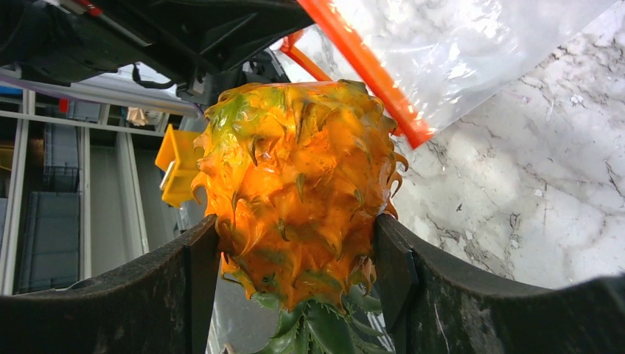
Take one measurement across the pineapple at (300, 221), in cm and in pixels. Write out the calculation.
Real size ≈ 9.2 cm
Edge pixels: (296, 83), (304, 318)
Size in pixels = √((304 - 296)² + (318 - 83)²) = 235 px
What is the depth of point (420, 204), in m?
0.330
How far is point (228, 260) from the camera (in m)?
0.125
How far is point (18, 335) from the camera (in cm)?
4.4
